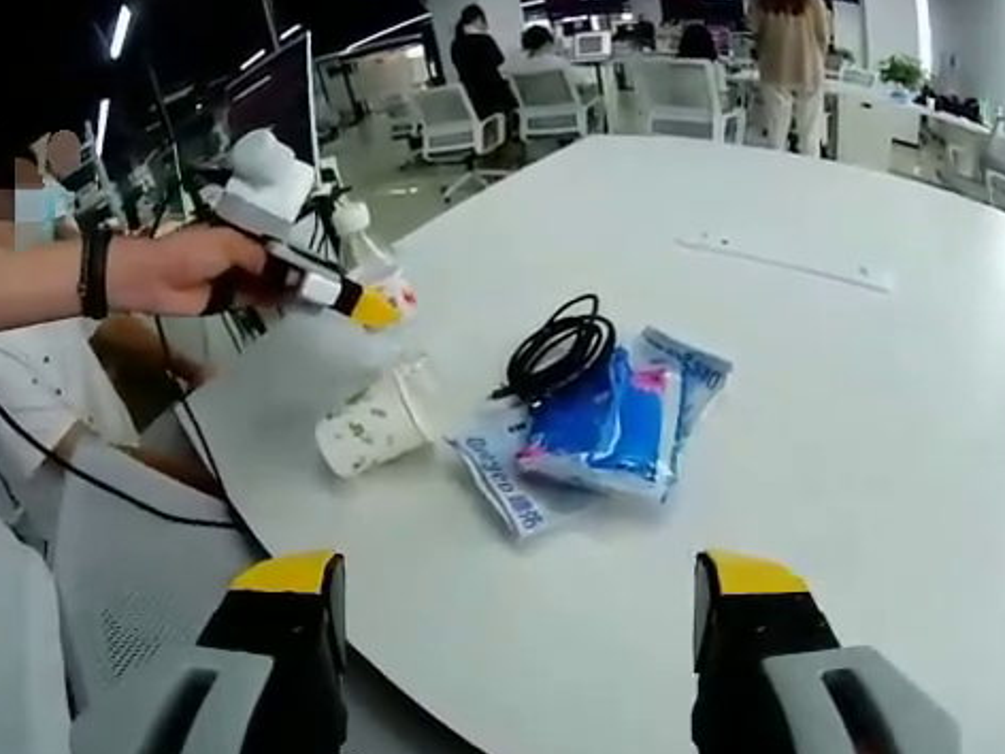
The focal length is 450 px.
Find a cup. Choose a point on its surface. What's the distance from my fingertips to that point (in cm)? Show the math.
Where the fingertips would meet: pixel (544, 540), depth ≈ 12.8 cm
Cup: pixel (380, 424), depth ≈ 32.2 cm
Ahead = object depth − fingertip depth = 32.2 − 12.8 = 19.4 cm
Right of the fingertips ≈ -10.5 cm
Down from the fingertips ≈ -0.5 cm
Straight-line distance = √(ahead² + right² + down²) = √(19.4² + (-10.5)² + (-0.5)²) = 22.1 cm
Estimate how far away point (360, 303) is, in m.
0.348
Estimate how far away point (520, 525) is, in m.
0.272
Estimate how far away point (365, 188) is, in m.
4.197
